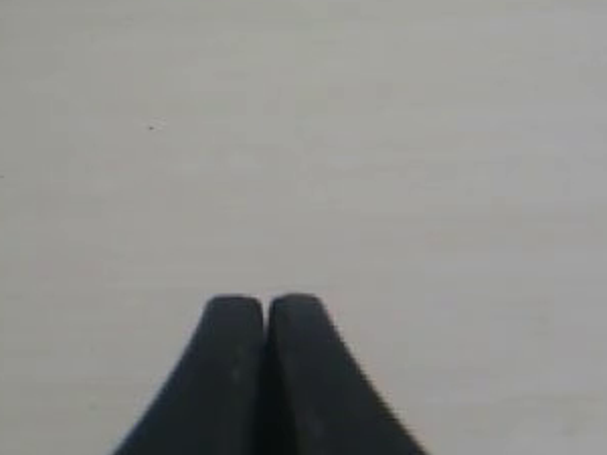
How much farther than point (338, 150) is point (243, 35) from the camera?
around 3.1 inches
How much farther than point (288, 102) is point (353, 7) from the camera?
around 2.9 inches
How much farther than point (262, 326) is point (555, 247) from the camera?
around 11.6 inches
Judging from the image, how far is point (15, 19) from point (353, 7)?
around 7.6 inches
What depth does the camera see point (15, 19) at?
around 21.6 inches
